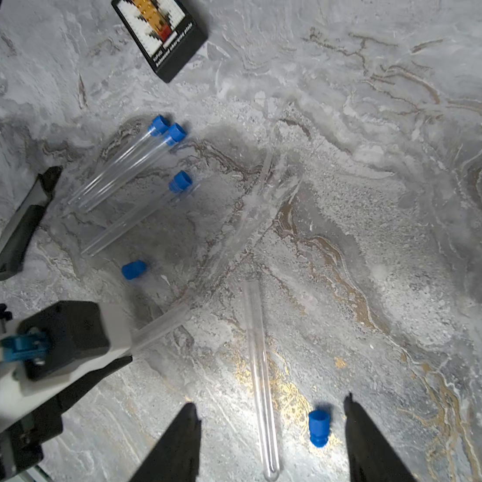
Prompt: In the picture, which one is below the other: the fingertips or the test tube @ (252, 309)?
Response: In the picture, the fingertips are below the test tube @ (252, 309).

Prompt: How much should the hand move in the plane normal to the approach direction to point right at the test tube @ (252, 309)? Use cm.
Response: Move 2.3 centimeters to the left and 6.8 centimeters down.

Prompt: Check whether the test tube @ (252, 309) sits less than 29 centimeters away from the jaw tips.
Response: yes

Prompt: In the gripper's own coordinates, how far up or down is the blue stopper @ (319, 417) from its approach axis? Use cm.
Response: The gripper should go 11.2 centimeters down.

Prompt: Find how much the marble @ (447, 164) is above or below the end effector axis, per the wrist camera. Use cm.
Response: You need 4.7 centimeters up.

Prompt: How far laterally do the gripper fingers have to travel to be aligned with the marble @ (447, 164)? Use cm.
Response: Probably 12.9 centimeters to the right.

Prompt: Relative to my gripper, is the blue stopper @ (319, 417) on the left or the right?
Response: Hmm, right.

